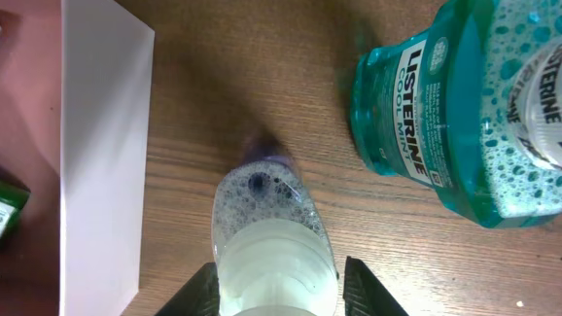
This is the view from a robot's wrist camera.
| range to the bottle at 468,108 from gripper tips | 3.0 inches. |
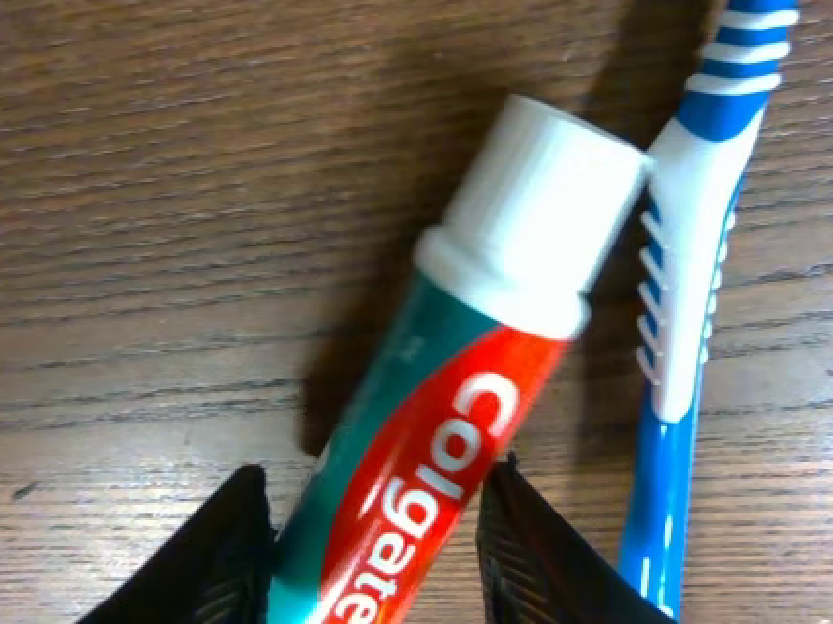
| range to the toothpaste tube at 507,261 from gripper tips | 1.8 inches. |
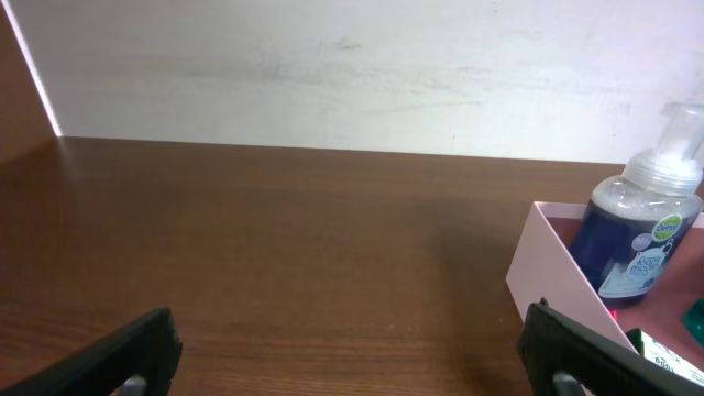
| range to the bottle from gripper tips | 10.3 inches. |
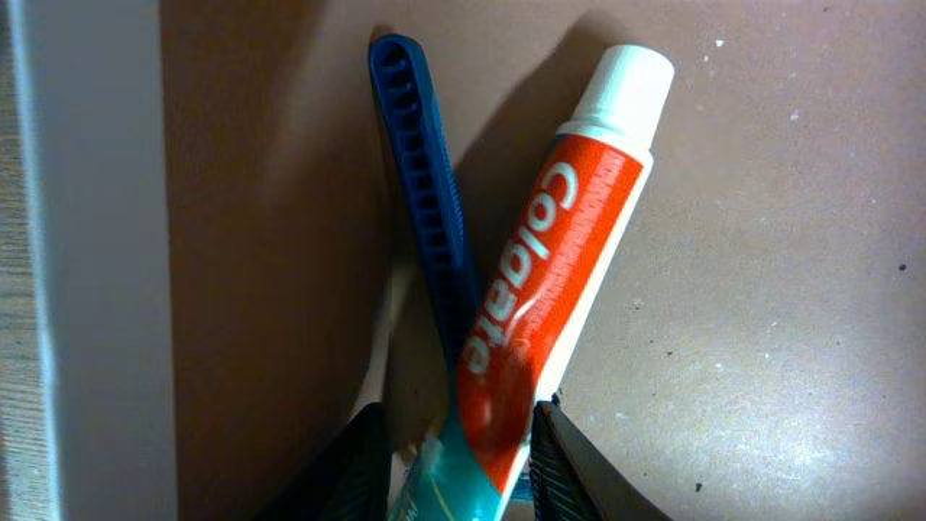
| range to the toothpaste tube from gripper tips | 1.1 inches. |
